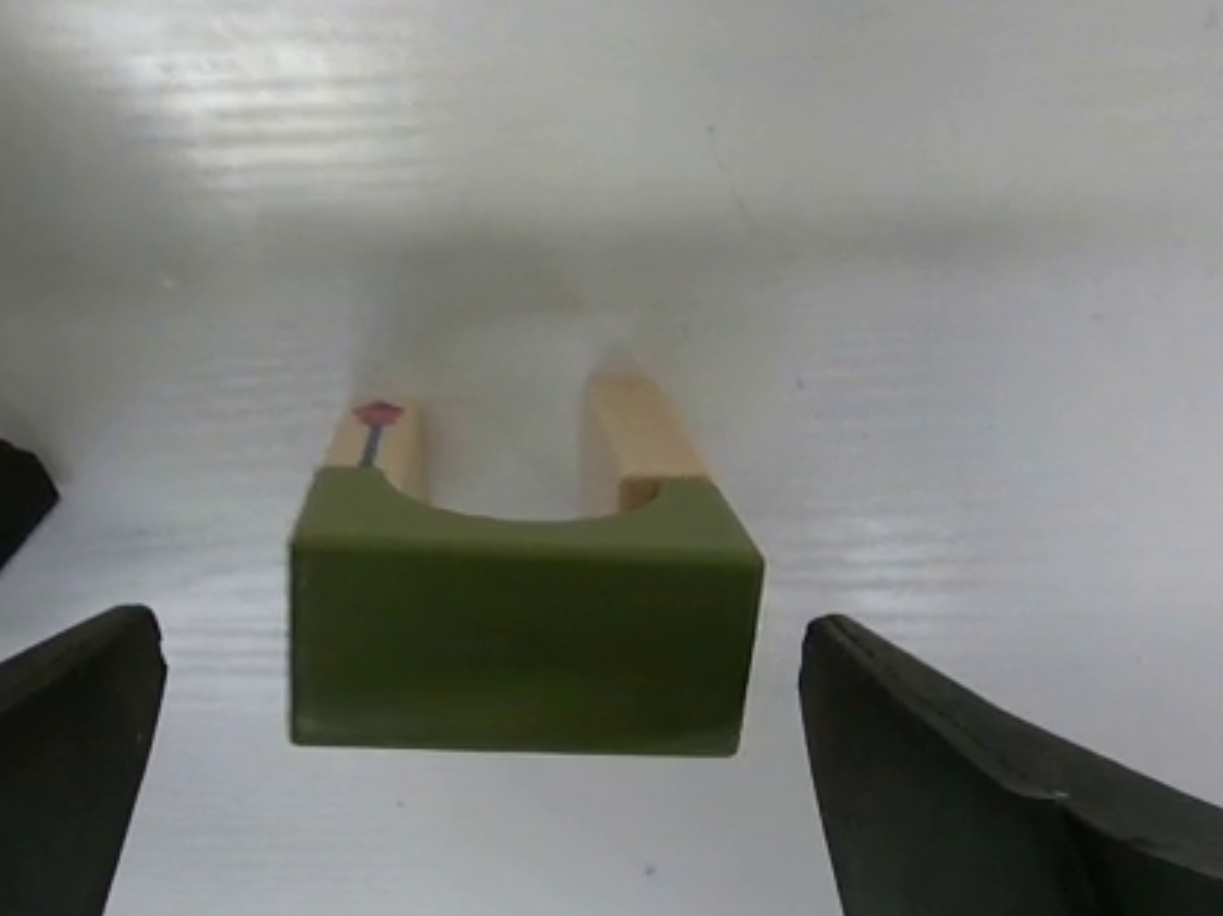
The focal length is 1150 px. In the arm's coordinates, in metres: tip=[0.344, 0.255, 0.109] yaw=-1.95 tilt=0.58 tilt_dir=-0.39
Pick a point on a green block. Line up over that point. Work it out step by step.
Green block: at (452, 630)
Spot straight below the gripper: (475, 639)
Error right in the image ≈ -0.003 m
Error up in the image ≈ 0.003 m
Image right, in the arm's axes = (cos(yaw), sin(yaw)) = (cos(-1.95), sin(-1.95)) = (-0.370, -0.929)
Image up, in the arm's axes = (-sin(yaw), cos(yaw)) = (0.929, -0.370)
Move = error right × image right + error up × image up = -0.003 × (-0.370, -0.929) + 0.003 × (0.929, -0.370) = (0.004, 0.002) m
New position = tip + move = (0.344, 0.255) + (0.004, 0.002) = (0.348, 0.257) m
Distance to move = √(0.004² + 0.002²) = 0.004 m
Already lined up (within 0.02 m)? 0.004 < 0.02, so yes
